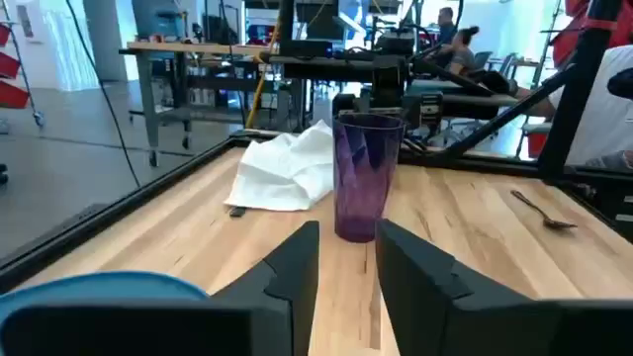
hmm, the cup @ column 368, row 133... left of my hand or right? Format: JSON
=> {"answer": "right"}
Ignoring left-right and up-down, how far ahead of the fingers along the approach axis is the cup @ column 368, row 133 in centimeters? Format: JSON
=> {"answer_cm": 26.6}
